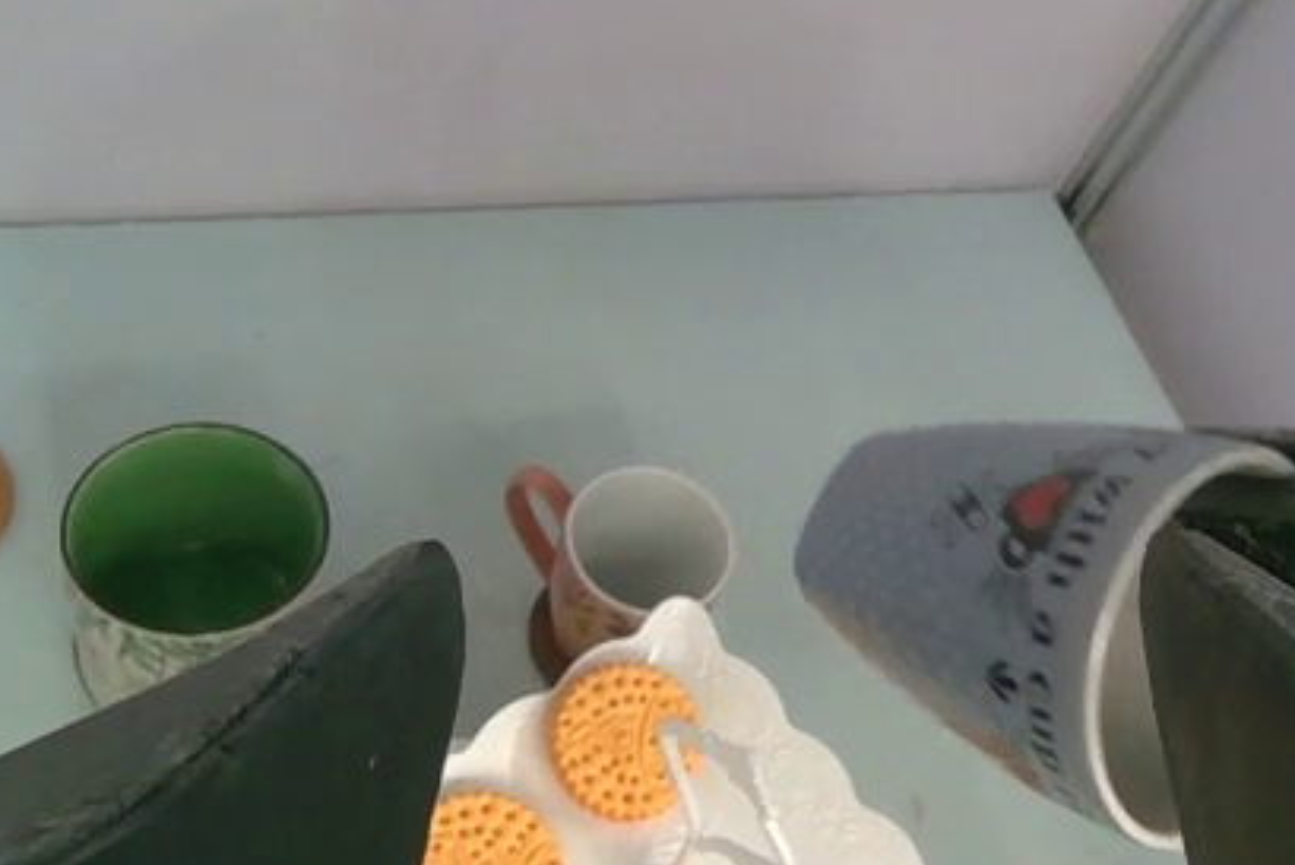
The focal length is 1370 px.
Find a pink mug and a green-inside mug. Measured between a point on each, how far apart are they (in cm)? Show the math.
Pink mug: at (622, 540), depth ≈ 67.8 cm
Green-inside mug: at (194, 524), depth ≈ 60.8 cm
Offset across the image ≈ 18.3 cm
Depth offset = 67.8 − 60.8 = 7.0 cm
Straight-line distance = √(offset across the image² + depth offset²) = √(18.3² + 7.0²) = 19.6 cm
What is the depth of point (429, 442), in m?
0.758
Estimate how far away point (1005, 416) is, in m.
0.926
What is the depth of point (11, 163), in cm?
71.7
